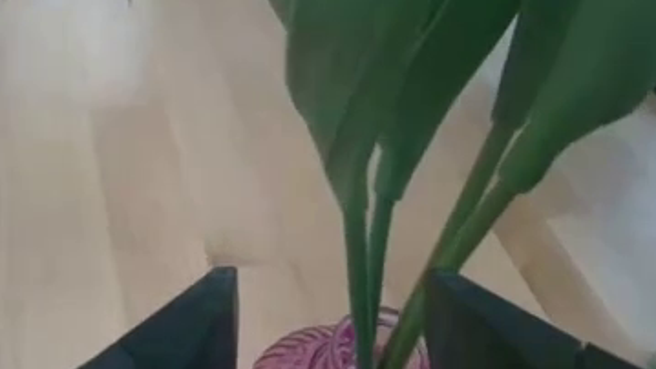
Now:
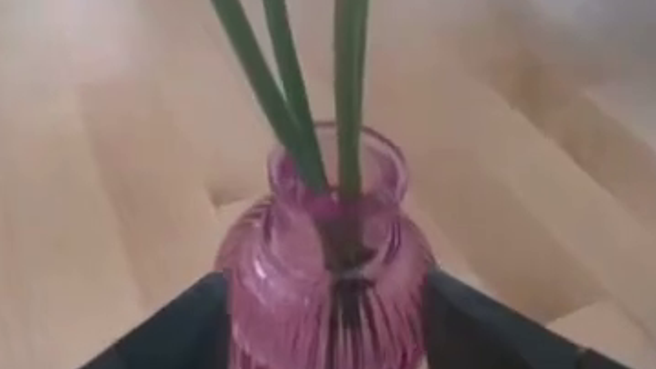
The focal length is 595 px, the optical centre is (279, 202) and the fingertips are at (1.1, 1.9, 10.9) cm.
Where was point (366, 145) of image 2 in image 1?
[417, 352]
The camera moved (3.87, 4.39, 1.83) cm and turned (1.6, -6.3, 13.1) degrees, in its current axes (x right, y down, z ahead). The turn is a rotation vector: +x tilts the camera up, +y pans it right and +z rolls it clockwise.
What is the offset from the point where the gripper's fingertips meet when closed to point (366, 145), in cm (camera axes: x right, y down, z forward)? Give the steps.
Match in image 1: (417, 352)
Lens distortion: small
Without the rotation = (417, 352) rotated by (-1.6, 6.3, -13.1) degrees = (523, 331)
Parallax in y = 331 - 145 = 186 px
Pixels from centre = 331 - 202 = 129 px
Depth = (focal length × move down - pixels from centre × move ahead) / parallax = (595 × 4.39 - 129 × 1.83) / 186 = (2612.05 - 236.07) / 186 = 2375.98 / 186 = 12.8 cm
Right of the camera = (x - centre x) × depth / focal length = (366 - 279) × 12.8 / 595 = 1.9 cm
Down from the camera = (y - centre y) × depth / focal length = (145 - 202) × 12.8 / 595 = -1.2 cm
From the fingertips = (right, down, depth) - fingertips = (1.9, -1.2, 12.8) - (1.1, 1.9, 10.9) = (0.8, -3.1, 1.9) cm
Between the fingers? no
